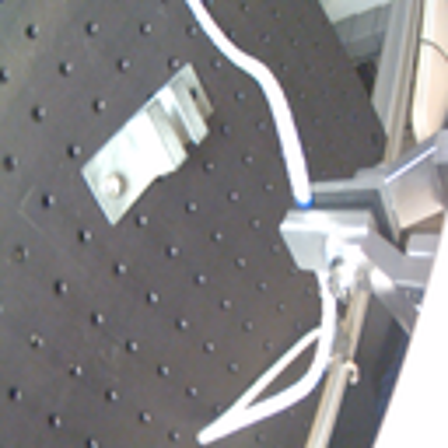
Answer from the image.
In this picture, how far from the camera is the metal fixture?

0.196 metres

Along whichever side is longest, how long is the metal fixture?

0.089 metres

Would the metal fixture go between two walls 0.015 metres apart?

no

